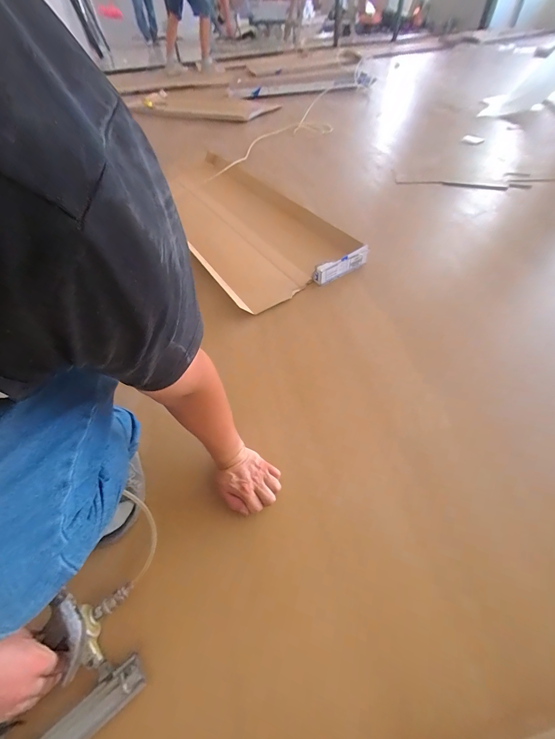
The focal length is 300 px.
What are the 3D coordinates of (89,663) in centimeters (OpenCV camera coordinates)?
(-27.2, 42.7, 43.4)

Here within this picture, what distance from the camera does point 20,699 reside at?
378 millimetres

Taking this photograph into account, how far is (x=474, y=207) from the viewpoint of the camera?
1414 mm

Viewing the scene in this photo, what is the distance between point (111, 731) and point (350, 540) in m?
0.434

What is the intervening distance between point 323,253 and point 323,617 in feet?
3.746

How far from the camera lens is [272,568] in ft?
1.857

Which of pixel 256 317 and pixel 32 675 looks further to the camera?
pixel 256 317

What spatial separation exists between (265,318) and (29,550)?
0.751 m

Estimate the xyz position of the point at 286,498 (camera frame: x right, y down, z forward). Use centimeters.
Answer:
(1.9, 26.4, 61.4)

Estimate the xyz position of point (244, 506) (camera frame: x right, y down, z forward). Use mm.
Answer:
(-60, 253, 553)

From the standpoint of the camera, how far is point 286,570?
1.857 ft

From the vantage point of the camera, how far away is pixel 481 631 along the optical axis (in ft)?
1.587

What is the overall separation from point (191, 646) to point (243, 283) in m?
0.924

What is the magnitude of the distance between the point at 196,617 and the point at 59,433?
434 millimetres

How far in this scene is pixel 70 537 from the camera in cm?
26.3

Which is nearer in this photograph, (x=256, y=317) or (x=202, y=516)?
(x=202, y=516)

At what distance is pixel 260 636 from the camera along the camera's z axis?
0.504 m

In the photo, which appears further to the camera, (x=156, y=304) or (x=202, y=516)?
(x=202, y=516)

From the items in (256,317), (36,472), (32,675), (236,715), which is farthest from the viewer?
(256,317)

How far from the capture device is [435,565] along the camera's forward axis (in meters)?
0.535

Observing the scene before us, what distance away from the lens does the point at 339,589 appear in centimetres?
54.6

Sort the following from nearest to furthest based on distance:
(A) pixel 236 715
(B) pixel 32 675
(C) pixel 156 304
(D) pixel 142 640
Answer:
(C) pixel 156 304 → (B) pixel 32 675 → (A) pixel 236 715 → (D) pixel 142 640

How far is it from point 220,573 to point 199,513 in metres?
0.114
